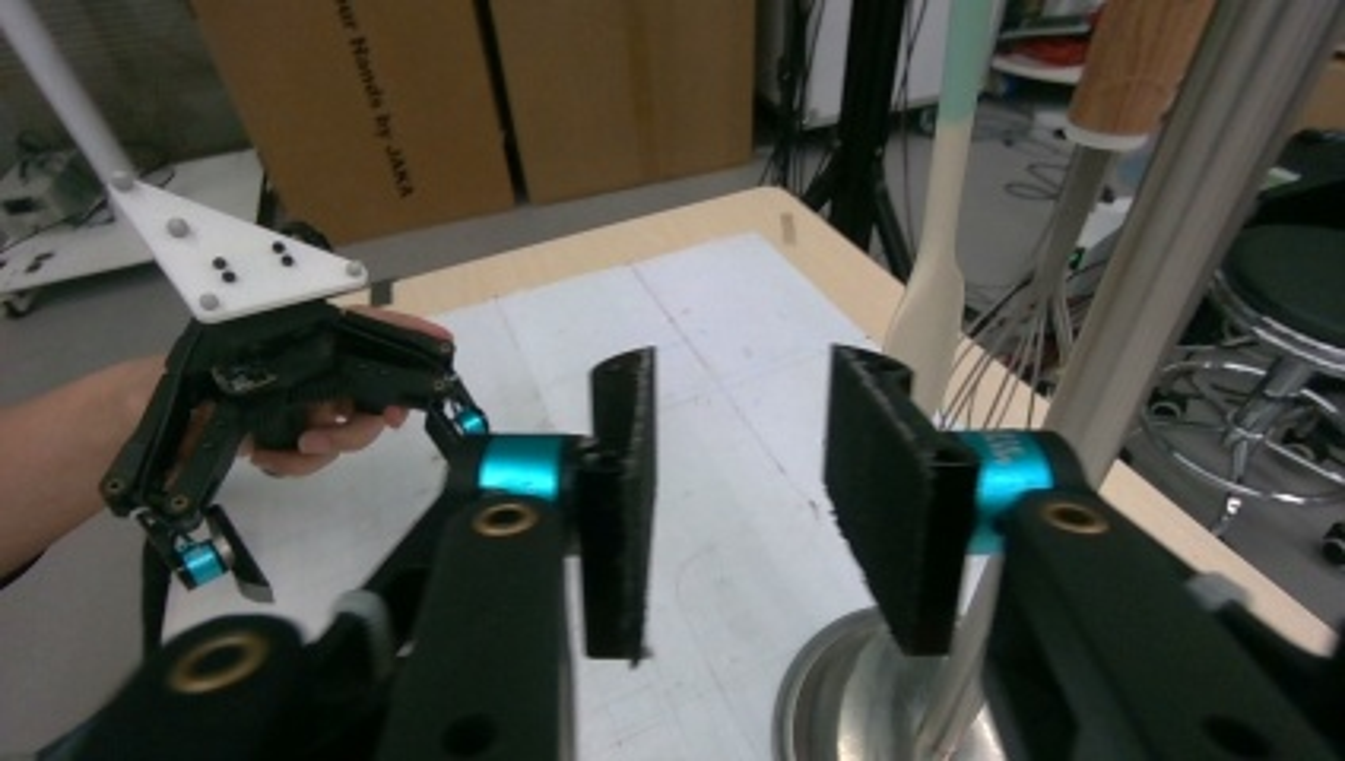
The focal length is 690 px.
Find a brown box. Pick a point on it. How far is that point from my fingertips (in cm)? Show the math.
Where the fingertips would meet: at (727, 419), depth ≈ 11.2 cm
Brown box: at (356, 74), depth ≈ 174.2 cm
Ahead = object depth - fingertip depth = 174.2 - 11.2 = 163.0 cm
Right of the fingertips ≈ -81.2 cm
Down from the fingertips ≈ -78.2 cm
Straight-line distance = √(ahead² + right² + down²) = √(163.0² + (-81.2)² + (-78.2)²) = 198.2 cm
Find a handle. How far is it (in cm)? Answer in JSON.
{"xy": [1146, 36], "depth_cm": 16.3}
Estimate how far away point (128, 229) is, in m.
2.01
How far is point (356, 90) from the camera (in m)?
1.76
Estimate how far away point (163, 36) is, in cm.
233.3
